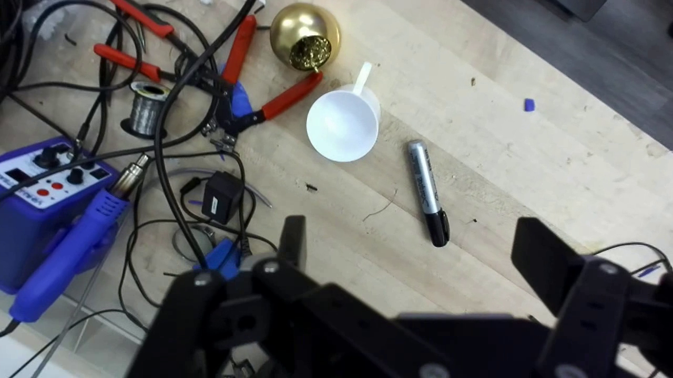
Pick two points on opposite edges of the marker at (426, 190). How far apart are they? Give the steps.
Real size ≈ 14.0 cm
Edges: (412, 140), (443, 246)
Apparent size = √((443 - 412)² + (246 - 140)²) = 110 px
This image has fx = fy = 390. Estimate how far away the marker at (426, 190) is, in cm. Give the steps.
Depth = focal length · real size / apparent size = 390 · 14.0 / 110 = 49.6 cm
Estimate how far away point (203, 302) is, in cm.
9.8
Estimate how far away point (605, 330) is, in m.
0.085
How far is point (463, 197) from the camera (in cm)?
47.6
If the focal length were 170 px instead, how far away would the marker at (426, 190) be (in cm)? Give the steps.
Depth = focal length · real size / apparent size = 170 · 14.0 / 110 = 21.6 cm
